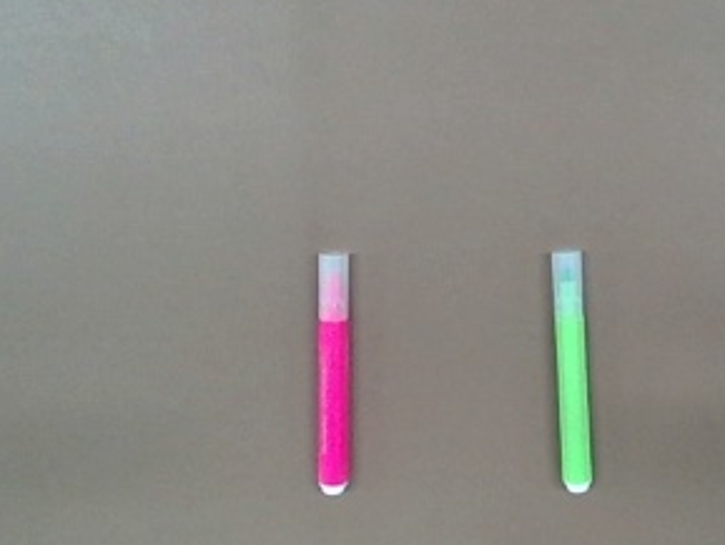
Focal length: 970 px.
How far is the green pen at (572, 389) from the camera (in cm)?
53.2
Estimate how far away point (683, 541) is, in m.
0.541
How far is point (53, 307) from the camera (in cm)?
52.7
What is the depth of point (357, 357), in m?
0.529
